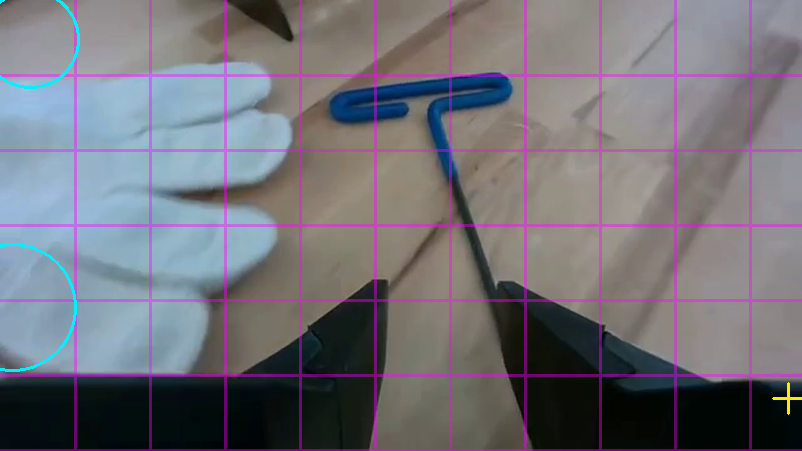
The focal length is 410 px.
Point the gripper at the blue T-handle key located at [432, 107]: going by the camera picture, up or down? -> up
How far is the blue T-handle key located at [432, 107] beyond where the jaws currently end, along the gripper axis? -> 8.1 cm
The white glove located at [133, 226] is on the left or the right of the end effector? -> left
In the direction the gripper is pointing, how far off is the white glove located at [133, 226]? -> 2.5 cm
